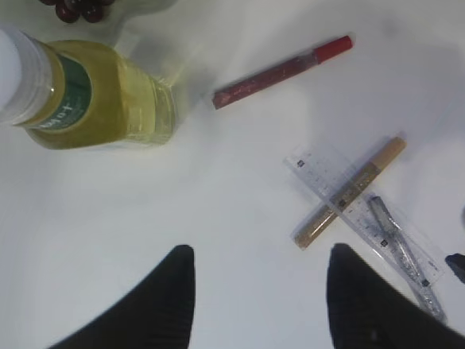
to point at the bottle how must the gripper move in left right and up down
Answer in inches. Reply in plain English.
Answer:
To point right at the bottle, I need to shift 3.5 in left and 1.5 in up.
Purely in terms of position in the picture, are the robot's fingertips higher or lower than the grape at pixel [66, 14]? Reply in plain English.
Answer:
In the picture, the robot's fingertips appear lower than the grape at pixel [66, 14].
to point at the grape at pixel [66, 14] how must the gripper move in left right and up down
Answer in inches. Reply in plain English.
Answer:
To point right at the grape at pixel [66, 14], I need to shift 6.2 in left and 2.9 in up.
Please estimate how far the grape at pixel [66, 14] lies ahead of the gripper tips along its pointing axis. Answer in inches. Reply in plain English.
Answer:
Along where the gripper points, the separation between its tips and the grape at pixel [66, 14] is 9.6 in.
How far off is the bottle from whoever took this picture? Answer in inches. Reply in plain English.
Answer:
The bottle is at a depth of 7.5 in.
